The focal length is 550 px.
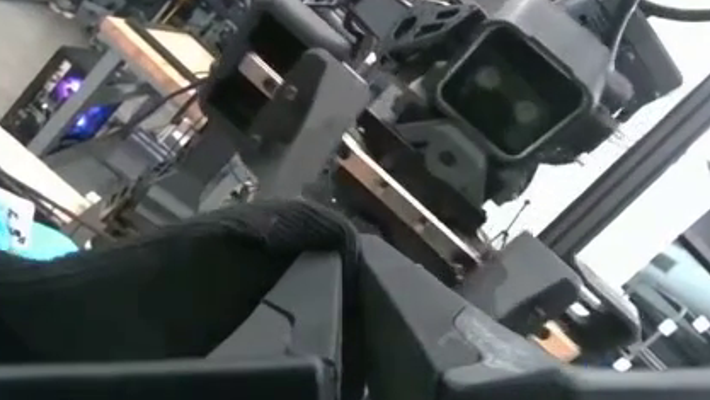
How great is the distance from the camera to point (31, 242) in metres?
0.392

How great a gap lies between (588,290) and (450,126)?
8.1cm

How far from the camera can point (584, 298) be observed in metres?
0.216

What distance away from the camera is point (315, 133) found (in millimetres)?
188

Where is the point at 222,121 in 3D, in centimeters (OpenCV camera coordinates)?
(-5.7, -3.4, 23.2)

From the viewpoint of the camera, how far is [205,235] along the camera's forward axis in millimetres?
98

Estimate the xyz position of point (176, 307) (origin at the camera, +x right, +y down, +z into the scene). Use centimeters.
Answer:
(-3.3, 2.0, 10.0)

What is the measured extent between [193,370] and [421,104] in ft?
0.630

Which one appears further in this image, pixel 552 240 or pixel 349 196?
pixel 552 240

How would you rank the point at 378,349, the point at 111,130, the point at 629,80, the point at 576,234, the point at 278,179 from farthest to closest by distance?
the point at 111,130
the point at 576,234
the point at 629,80
the point at 278,179
the point at 378,349

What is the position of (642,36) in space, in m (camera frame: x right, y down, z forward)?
(0.118, -0.068, 0.234)

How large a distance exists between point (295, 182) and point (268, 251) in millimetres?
84

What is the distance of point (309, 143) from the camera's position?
7.37 inches

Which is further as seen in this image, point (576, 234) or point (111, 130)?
point (111, 130)

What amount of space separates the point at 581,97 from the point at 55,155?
2.416 m

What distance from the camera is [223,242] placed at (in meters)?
0.098

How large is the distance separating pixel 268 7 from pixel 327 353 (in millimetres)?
175

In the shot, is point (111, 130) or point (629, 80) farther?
point (111, 130)

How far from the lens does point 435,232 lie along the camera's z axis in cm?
21.2

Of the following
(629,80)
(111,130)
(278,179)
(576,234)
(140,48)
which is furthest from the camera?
(111,130)

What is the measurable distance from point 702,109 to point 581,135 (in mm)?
453

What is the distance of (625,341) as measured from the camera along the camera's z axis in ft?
0.713

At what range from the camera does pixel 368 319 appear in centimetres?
9.0
